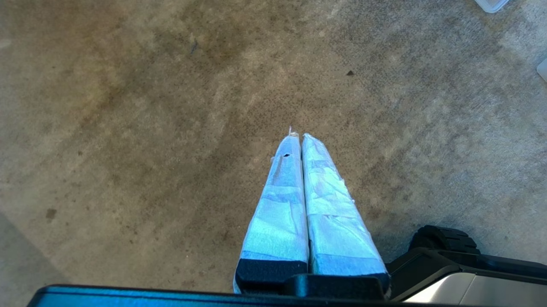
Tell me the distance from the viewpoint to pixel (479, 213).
58.7 cm

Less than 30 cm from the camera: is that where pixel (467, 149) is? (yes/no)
No

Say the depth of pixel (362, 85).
56.6 cm

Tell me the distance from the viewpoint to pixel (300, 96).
56.5 cm

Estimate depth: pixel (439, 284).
33.1 cm

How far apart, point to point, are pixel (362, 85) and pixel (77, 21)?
58.4 cm

